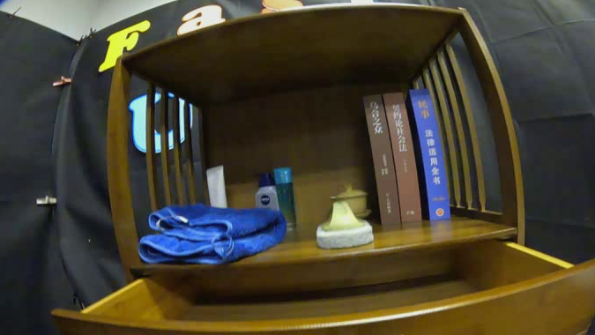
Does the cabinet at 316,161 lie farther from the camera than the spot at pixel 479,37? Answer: Yes.
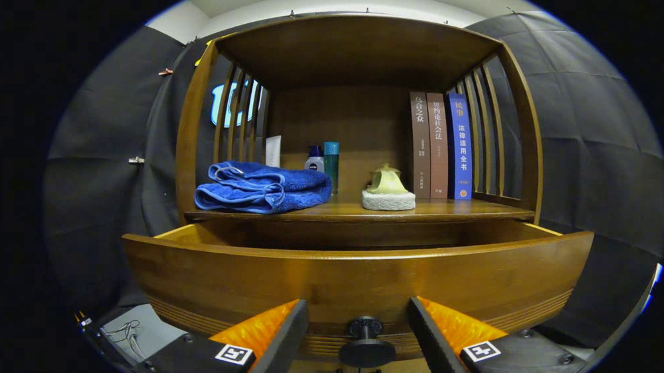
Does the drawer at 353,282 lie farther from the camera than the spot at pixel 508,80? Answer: No.
